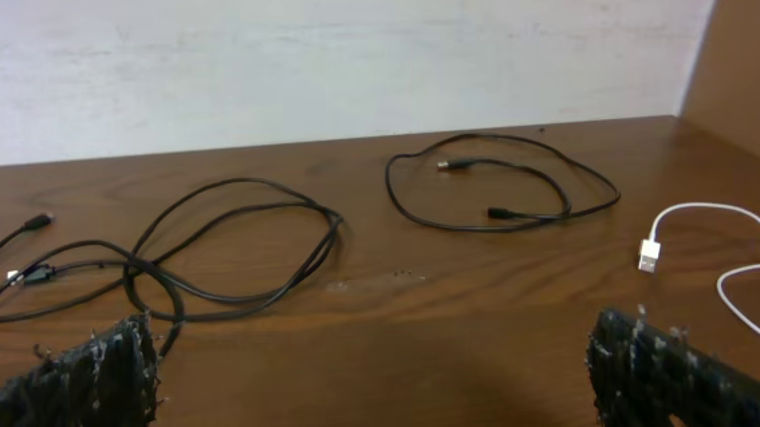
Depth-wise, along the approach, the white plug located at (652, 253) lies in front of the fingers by 237 mm.
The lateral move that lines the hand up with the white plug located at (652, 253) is 238 mm right.
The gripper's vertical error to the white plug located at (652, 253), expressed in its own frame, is 120 mm down.
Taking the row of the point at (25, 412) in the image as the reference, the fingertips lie above it.
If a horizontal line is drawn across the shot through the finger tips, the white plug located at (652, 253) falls above it.
